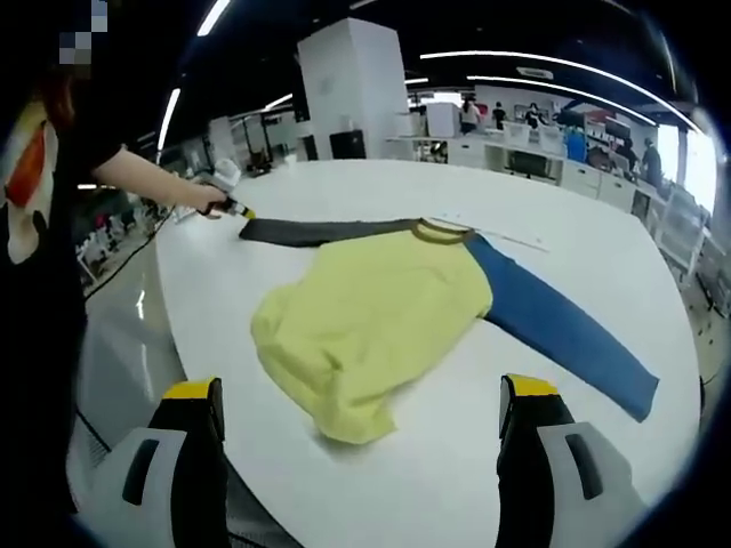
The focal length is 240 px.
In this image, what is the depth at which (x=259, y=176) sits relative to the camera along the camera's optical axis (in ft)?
5.031

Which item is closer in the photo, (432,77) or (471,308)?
(471,308)

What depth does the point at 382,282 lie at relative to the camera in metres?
0.367

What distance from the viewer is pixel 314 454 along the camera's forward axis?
177mm

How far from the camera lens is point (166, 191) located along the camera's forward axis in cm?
38.8

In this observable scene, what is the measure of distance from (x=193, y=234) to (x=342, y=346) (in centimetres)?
83.1

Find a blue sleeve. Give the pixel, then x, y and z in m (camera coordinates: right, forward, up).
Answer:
[560, 325], at (0.265, 0.235, -0.068)

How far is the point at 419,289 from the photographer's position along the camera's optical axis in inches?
13.31

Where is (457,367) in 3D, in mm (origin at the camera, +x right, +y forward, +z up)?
(105, 235, -101)

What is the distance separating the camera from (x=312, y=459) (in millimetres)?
173

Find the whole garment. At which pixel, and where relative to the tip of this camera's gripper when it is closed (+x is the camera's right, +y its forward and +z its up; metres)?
(377, 315), offset (0.010, 0.182, 0.002)

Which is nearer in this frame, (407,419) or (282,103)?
(407,419)

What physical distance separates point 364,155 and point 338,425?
119.82 inches

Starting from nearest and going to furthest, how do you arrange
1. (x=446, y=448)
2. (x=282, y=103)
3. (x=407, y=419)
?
(x=446, y=448)
(x=407, y=419)
(x=282, y=103)

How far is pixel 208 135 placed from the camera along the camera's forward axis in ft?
14.468

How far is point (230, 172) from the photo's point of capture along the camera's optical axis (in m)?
0.498

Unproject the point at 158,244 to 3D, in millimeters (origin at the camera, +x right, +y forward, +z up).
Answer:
(-912, 801, 133)

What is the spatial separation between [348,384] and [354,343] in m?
0.078

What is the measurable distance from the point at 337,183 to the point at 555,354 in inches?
35.70
